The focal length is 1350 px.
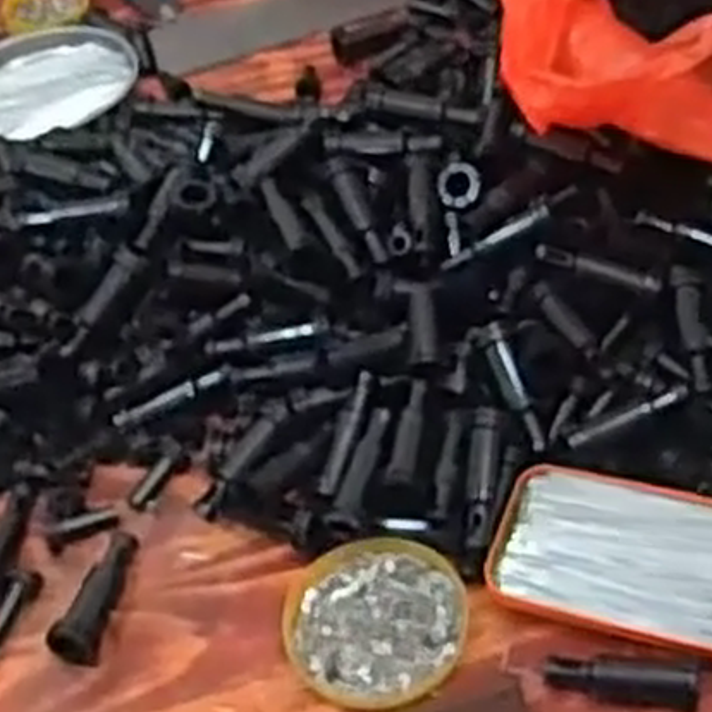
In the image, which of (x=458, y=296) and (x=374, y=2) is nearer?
(x=458, y=296)

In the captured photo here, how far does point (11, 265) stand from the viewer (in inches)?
30.61

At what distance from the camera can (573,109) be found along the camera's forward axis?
67.1cm

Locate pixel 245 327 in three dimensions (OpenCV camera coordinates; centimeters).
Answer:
(-5.9, -1.5, 72.6)

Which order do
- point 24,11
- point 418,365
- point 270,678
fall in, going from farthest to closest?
1. point 24,11
2. point 418,365
3. point 270,678

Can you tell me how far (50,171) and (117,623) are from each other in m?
0.283

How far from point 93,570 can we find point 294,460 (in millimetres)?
110

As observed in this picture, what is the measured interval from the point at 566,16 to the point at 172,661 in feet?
1.334

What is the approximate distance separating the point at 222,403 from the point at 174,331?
1.89 inches

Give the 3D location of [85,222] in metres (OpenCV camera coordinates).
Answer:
(-0.153, -0.076, 0.770)

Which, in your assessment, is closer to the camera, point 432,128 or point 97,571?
point 97,571

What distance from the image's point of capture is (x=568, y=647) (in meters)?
0.602

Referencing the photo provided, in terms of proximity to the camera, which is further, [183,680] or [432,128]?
[432,128]

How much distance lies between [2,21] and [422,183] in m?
0.481

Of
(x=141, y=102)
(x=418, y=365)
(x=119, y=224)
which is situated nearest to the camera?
(x=418, y=365)

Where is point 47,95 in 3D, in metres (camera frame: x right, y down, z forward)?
(-0.222, -0.188, 0.979)

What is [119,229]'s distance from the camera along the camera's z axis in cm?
76.0

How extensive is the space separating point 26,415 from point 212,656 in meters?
0.172

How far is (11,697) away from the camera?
63.8cm

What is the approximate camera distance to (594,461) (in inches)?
26.16

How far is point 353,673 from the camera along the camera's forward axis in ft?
2.017

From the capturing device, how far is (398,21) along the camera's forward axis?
3.215 feet

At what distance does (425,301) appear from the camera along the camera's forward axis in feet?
2.289
